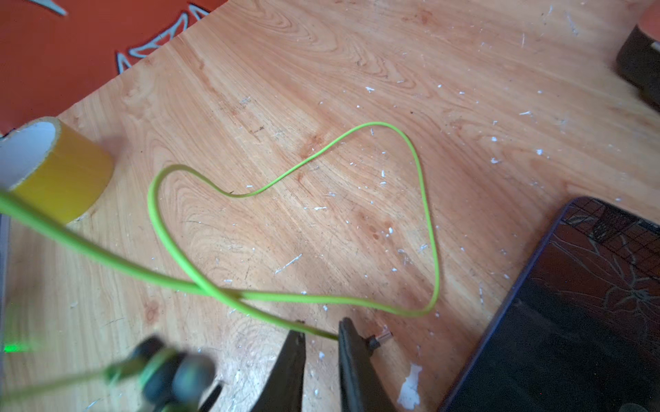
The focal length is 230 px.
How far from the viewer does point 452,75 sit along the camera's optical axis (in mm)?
197

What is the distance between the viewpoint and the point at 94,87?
1.191 ft

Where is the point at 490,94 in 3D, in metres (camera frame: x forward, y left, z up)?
(0.180, -0.131, 0.077)

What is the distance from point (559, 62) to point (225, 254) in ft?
0.955

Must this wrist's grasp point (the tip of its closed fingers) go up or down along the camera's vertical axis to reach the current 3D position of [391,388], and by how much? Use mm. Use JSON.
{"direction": "down", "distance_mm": 39}

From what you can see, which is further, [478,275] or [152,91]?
[152,91]

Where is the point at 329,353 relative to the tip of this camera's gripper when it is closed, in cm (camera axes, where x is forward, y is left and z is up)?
(3.6, -0.3, -3.0)

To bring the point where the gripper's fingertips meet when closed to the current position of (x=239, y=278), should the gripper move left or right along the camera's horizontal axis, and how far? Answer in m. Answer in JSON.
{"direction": "left", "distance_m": 0.059}

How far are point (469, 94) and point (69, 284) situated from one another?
1.190 feet

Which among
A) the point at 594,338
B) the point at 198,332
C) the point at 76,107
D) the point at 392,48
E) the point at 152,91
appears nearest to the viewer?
the point at 594,338

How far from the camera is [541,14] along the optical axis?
0.666 ft

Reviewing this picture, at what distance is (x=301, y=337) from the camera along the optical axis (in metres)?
0.083

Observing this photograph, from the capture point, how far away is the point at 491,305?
0.123 metres

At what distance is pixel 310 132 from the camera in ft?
0.677

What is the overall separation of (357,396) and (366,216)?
109 mm

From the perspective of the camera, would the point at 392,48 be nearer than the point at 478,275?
No

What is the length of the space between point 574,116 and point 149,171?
0.357m

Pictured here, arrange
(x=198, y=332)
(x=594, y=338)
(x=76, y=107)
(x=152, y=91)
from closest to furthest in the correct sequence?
1. (x=594, y=338)
2. (x=198, y=332)
3. (x=152, y=91)
4. (x=76, y=107)

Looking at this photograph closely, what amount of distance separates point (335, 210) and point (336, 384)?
9.7 cm

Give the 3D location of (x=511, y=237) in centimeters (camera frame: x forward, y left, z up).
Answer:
(13.5, -11.0, -2.0)

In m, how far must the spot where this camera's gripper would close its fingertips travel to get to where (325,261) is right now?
0.060

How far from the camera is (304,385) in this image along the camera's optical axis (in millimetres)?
127

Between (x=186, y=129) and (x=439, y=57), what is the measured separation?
262 mm

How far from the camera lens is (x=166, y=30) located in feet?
1.219

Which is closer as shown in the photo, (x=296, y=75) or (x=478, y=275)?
(x=478, y=275)

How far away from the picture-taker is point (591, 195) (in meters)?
0.135

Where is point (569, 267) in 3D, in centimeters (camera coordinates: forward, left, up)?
(11.6, -12.4, -3.2)
